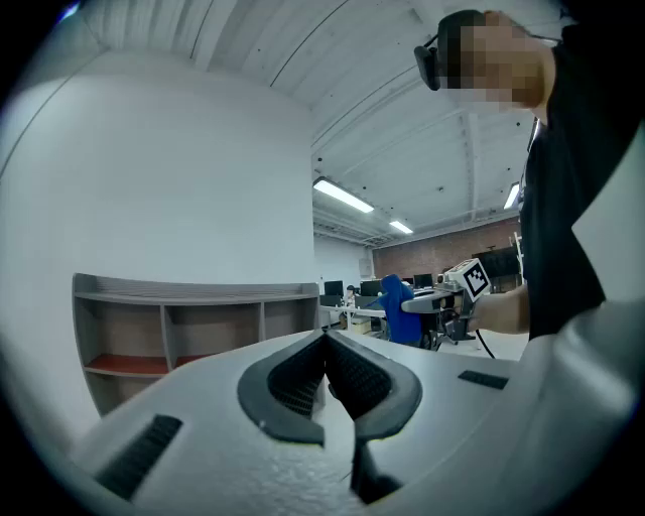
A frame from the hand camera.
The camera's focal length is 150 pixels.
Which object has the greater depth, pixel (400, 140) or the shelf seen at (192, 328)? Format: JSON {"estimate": "pixel (400, 140)"}
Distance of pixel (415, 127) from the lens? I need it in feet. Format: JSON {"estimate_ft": 4}
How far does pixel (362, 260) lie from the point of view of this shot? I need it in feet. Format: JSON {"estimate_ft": 16}
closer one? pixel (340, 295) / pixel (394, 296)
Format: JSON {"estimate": "pixel (394, 296)"}
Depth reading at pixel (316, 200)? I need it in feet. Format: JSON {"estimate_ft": 9}
